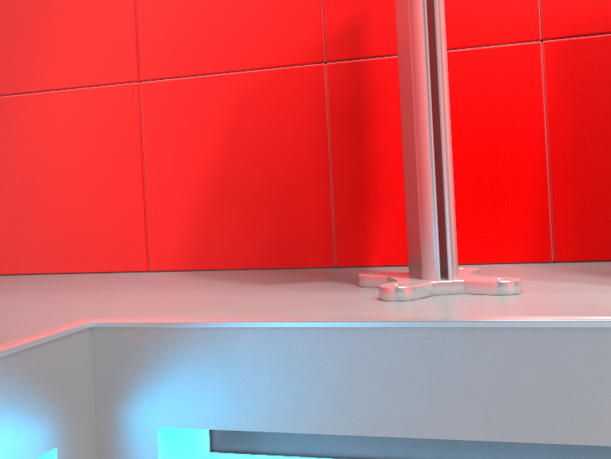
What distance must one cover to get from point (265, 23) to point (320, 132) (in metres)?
0.31

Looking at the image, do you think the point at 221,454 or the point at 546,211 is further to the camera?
the point at 546,211

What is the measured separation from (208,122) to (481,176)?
69 cm

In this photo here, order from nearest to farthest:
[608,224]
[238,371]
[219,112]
[238,371], [608,224], [219,112]

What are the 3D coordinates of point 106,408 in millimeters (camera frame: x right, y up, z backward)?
(-293, -262, -1088)

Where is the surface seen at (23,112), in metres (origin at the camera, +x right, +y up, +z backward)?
(-0.78, 0.32, -2.00)

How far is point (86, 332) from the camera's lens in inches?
42.5

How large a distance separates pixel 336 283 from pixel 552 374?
0.59m

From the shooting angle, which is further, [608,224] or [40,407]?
[608,224]

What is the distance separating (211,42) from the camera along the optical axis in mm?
1856

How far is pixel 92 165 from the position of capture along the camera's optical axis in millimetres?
1954

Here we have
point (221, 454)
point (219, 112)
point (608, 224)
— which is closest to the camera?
point (221, 454)

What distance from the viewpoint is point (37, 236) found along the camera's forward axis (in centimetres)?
201

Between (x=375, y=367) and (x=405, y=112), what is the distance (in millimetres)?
509

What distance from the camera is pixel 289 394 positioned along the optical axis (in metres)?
1.02

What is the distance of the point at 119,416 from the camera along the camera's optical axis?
1.08 meters

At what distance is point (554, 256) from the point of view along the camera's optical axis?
5.51 feet

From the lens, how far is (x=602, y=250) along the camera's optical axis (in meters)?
1.65

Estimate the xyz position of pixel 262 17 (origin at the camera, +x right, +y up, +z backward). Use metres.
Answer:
(-0.11, 0.53, -1.82)

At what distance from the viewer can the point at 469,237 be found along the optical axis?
172cm

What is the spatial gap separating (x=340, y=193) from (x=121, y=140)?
0.61 m

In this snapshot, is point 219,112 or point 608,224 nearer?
point 608,224

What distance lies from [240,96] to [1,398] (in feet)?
3.66
